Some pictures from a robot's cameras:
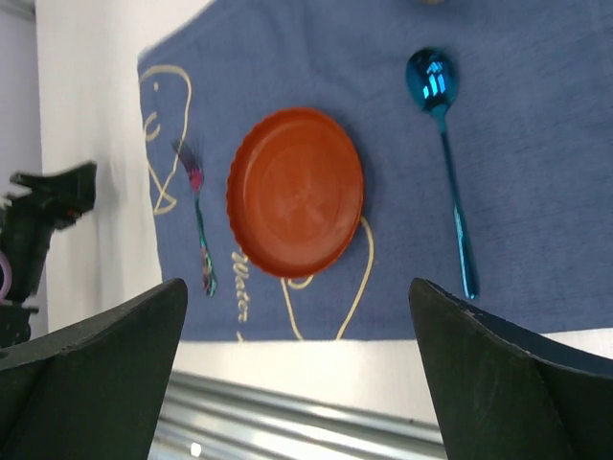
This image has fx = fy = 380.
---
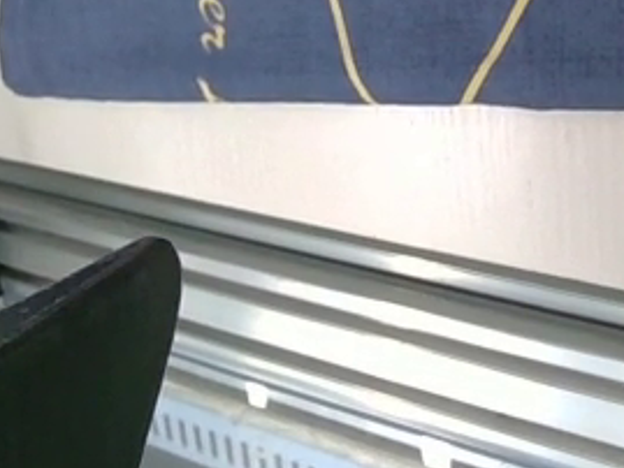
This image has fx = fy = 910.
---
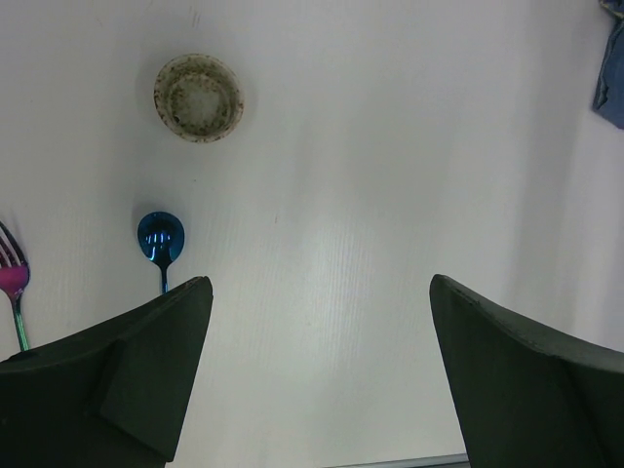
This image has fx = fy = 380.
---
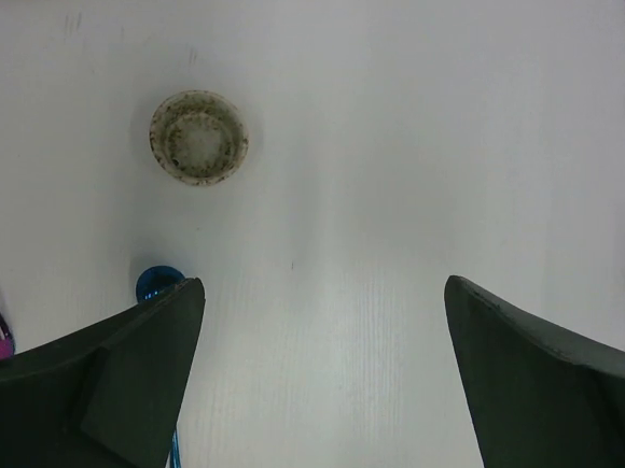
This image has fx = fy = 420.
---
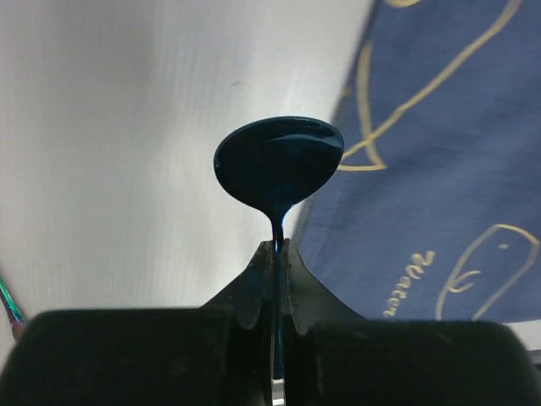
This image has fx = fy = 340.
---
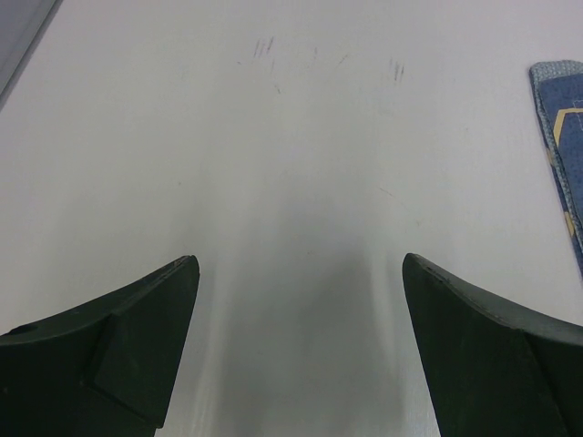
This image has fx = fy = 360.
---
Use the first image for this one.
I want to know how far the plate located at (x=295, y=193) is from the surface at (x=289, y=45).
16.3cm

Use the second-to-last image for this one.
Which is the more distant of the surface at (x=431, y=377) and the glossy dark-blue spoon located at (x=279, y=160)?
The glossy dark-blue spoon located at (x=279, y=160)

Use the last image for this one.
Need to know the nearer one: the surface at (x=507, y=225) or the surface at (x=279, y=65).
The surface at (x=507, y=225)

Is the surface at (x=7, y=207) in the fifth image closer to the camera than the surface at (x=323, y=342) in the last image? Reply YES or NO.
NO

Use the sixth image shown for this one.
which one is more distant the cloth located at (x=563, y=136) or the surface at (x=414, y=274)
The cloth located at (x=563, y=136)

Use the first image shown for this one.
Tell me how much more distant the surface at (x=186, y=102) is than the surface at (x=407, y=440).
16.4cm

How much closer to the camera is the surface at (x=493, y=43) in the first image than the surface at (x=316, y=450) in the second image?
17.1cm

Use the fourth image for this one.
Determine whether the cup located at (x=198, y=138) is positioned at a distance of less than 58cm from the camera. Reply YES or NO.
YES

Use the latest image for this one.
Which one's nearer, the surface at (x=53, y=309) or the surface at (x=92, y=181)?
The surface at (x=53, y=309)

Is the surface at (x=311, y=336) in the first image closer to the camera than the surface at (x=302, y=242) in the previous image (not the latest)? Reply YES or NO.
NO

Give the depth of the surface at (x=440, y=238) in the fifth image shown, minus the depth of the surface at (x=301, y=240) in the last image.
14.0cm

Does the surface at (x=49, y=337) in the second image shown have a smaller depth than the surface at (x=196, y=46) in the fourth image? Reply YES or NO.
YES

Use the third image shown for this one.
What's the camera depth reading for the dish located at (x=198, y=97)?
34.6cm

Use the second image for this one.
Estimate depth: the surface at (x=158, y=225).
48.5cm

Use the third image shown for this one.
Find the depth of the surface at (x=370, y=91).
39.9cm

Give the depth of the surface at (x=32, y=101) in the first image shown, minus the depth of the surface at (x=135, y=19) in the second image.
35.1cm

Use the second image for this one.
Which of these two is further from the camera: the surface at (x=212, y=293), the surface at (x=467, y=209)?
The surface at (x=212, y=293)

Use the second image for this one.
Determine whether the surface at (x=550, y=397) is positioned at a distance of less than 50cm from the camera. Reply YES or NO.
YES

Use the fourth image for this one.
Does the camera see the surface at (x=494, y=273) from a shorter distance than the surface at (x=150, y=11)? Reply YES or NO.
NO

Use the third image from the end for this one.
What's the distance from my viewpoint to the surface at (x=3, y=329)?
31.0cm

